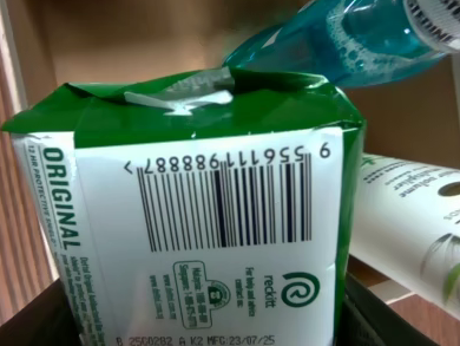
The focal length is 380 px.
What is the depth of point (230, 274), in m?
0.062
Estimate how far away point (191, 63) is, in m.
0.236
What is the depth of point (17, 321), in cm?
6.0
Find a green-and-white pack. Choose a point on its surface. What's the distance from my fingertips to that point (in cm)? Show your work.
Where the fingertips would meet: pixel (217, 273), depth: about 9.5 cm
Green-and-white pack: pixel (191, 167), depth: about 5.5 cm
Ahead = object depth - fingertip depth = 5.5 - 9.5 = -4.0 cm
Right of the fingertips: about -0.4 cm
Down from the fingertips: about -3.0 cm
Distance = sqrt(ahead^2 + right^2 + down^2) = sqrt((-4.0)^2 + (-0.4)^2 + (-3.0)^2) = 5.0 cm
